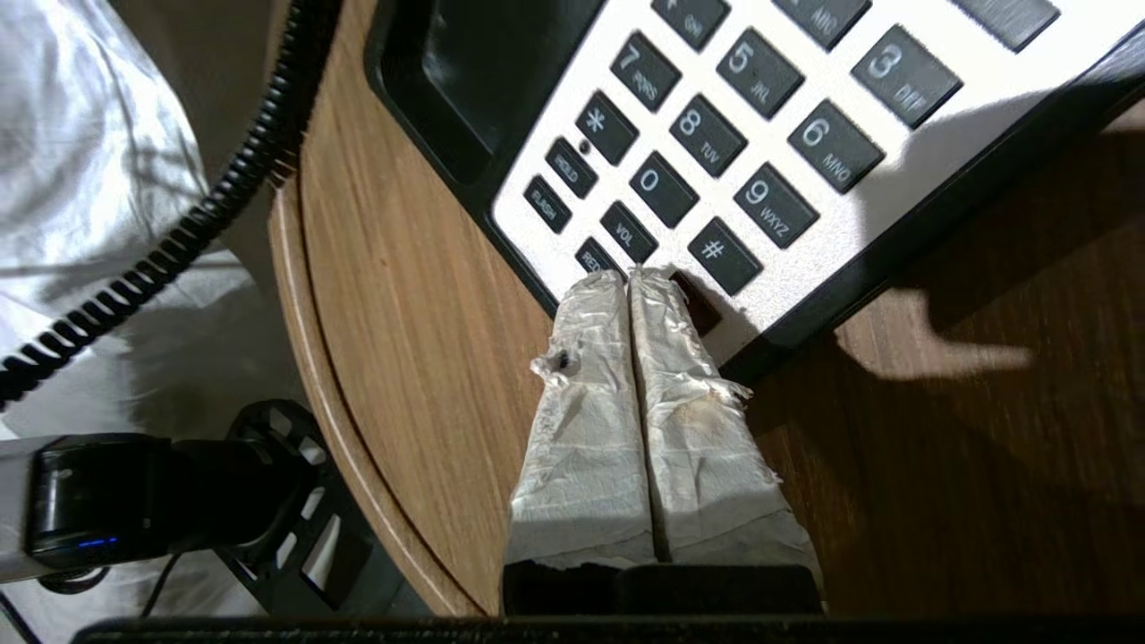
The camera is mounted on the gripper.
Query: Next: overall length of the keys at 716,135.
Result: about 0.6in
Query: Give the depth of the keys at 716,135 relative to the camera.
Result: about 4.5in
